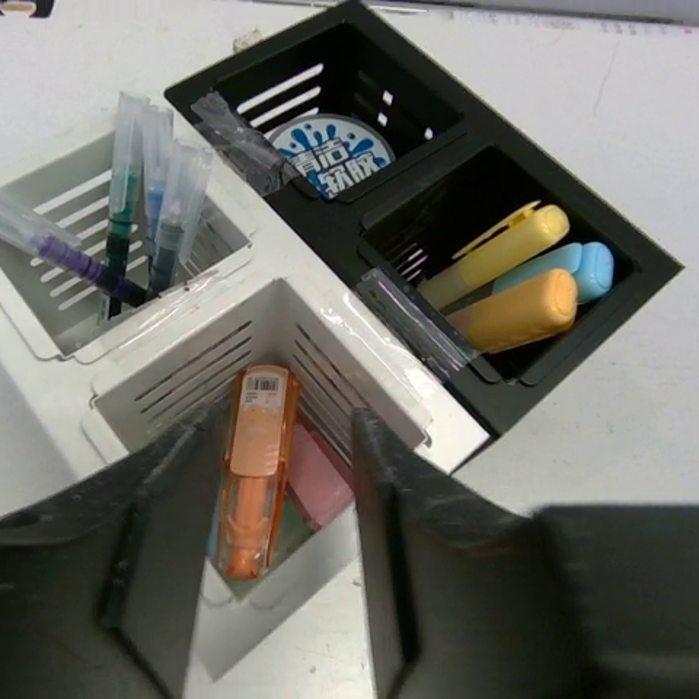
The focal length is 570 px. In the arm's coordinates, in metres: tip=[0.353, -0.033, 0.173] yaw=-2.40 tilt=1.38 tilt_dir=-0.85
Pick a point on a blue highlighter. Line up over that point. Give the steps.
Blue highlighter: pixel (589, 262)
Where the gripper would land: (271, 496)
Error right in the picture ~ 0.112 m
Error up in the picture ~ 0.074 m
Picture right, in the arm's axes = (cos(yaw), sin(yaw)) = (cos(-2.40), sin(-2.40)) = (-0.737, -0.675)
Picture up, in the arm's axes = (-sin(yaw), cos(yaw)) = (0.675, -0.737)
Move = error right * picture right + error up * picture up = 0.112 * (-0.737, -0.675) + 0.074 * (0.675, -0.737) = (-0.033, -0.130) m
Target = tip + move = (0.353, -0.033) + (-0.033, -0.130) = (0.320, -0.163) m
Distance to move = sqrt((-0.033)**2 + (-0.130)**2) = 0.134 m
Already lined up (within 0.02 m)? 0.134 >= 0.02, so no
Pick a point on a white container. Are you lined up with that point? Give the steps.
White container: pixel (104, 389)
Where the gripper would land: (271, 496)
Error right in the picture ~ -0.055 m
Error up in the picture ~ 0.017 m
Picture right, in the arm's axes = (cos(yaw), sin(yaw)) = (cos(-2.40), sin(-2.40)) = (-0.737, -0.675)
Picture up, in the arm's axes = (-sin(yaw), cos(yaw)) = (0.675, -0.737)
Move = error right * picture right + error up * picture up = -0.055 * (-0.737, -0.675) + 0.017 * (0.675, -0.737) = (0.052, 0.025) m
Target = tip + move = (0.353, -0.033) + (0.052, 0.025) = (0.405, -0.008) m
Distance to move = sqrt(0.052**2 + 0.025**2) = 0.058 m
Lined up (within 0.02 m)? 0.058 >= 0.02, so no
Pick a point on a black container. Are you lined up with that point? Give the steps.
Black container: pixel (463, 171)
Where the gripper would land: (271, 496)
Error right in the picture ~ 0.071 m
Error up in the picture ~ 0.118 m
Picture right, in the arm's axes = (cos(yaw), sin(yaw)) = (cos(-2.40), sin(-2.40)) = (-0.737, -0.675)
Picture up, in the arm's axes = (-sin(yaw), cos(yaw)) = (0.675, -0.737)
Move = error right * picture right + error up * picture up = 0.071 * (-0.737, -0.675) + 0.118 * (0.675, -0.737) = (0.027, -0.135) m
Target = tip + move = (0.353, -0.033) + (0.027, -0.135) = (0.380, -0.168) m
Distance to move = sqrt(0.027**2 + (-0.135)**2) = 0.138 m
Lined up (within 0.02 m)? 0.138 >= 0.02, so no
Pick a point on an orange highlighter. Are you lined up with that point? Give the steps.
Orange highlighter: pixel (265, 389)
Where the gripper would land: (271, 496)
Error right in the picture ~ -0.004 m
Error up in the picture ~ 0.043 m
Picture right, in the arm's axes = (cos(yaw), sin(yaw)) = (cos(-2.40), sin(-2.40)) = (-0.737, -0.675)
Picture up, in the arm's axes = (-sin(yaw), cos(yaw)) = (0.675, -0.737)
Move = error right * picture right + error up * picture up = -0.004 * (-0.737, -0.675) + 0.043 * (0.675, -0.737) = (0.032, -0.029) m
Target = tip + move = (0.353, -0.033) + (0.032, -0.029) = (0.385, -0.062) m
Distance to move = sqrt(0.032**2 + (-0.029)**2) = 0.043 m
Lined up (within 0.02 m)? 0.043 >= 0.02, so no
